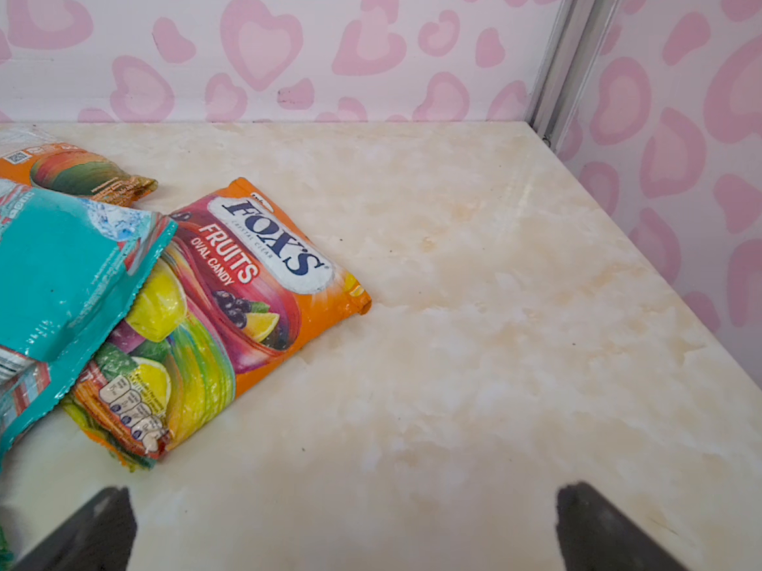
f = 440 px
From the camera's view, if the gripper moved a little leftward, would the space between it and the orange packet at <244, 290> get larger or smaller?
smaller
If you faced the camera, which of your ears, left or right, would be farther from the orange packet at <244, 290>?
left
